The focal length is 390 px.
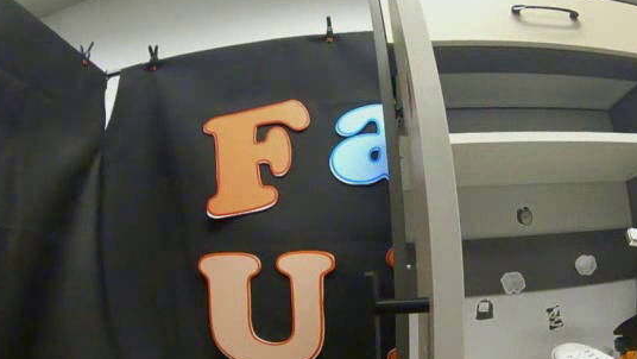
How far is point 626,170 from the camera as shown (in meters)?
0.518

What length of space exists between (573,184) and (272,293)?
2.298ft

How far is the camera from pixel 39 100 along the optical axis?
803 mm

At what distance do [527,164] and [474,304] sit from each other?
12.01 inches

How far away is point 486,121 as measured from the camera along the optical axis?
704 mm

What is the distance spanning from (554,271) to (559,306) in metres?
0.078

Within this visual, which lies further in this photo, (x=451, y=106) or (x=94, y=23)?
(x=94, y=23)

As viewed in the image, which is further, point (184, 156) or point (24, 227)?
point (184, 156)

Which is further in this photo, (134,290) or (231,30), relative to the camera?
(231,30)

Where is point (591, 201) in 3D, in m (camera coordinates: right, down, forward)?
(0.546, 0.031, 0.622)

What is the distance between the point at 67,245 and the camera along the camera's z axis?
2.594ft

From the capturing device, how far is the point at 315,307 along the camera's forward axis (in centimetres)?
79.0

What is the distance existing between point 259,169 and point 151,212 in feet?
1.007

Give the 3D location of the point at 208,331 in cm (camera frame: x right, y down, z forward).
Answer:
(-26.7, 40.3, 81.2)

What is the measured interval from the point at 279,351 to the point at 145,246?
44.1cm

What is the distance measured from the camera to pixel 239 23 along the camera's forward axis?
1.692 meters

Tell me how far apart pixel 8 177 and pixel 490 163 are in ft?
3.200

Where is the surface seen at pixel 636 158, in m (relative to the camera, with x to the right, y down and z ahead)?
(0.511, -0.060, 0.458)

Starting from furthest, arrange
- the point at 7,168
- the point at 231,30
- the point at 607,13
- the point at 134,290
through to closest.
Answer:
1. the point at 231,30
2. the point at 134,290
3. the point at 7,168
4. the point at 607,13

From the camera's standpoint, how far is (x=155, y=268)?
0.856 meters

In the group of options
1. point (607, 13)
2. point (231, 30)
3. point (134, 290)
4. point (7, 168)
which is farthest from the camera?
point (231, 30)

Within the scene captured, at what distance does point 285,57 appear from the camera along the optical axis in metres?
1.026

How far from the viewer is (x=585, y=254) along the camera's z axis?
59.6cm
